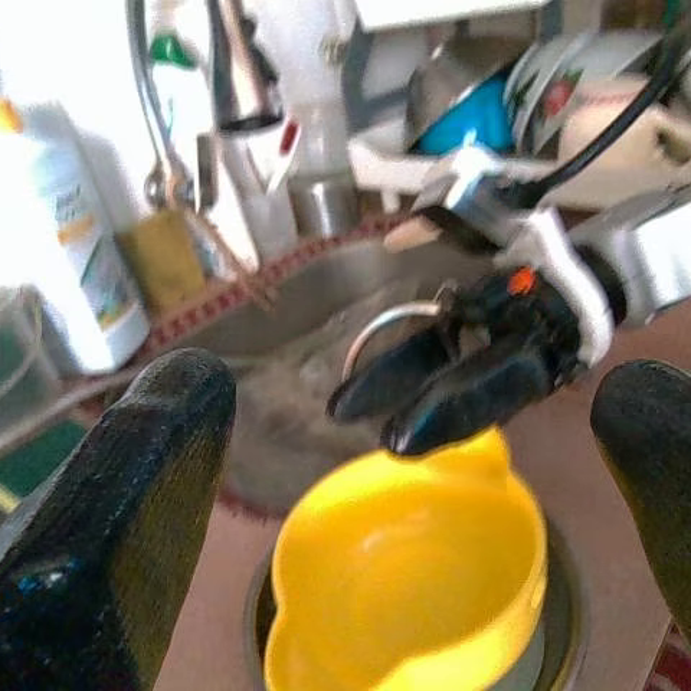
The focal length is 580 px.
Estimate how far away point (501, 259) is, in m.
0.278
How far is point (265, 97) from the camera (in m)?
0.409
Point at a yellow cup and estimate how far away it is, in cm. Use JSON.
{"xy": [412, 562], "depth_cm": 26.4}
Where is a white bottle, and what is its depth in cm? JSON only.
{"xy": [43, 212], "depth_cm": 44.1}
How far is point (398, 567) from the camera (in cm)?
26.3
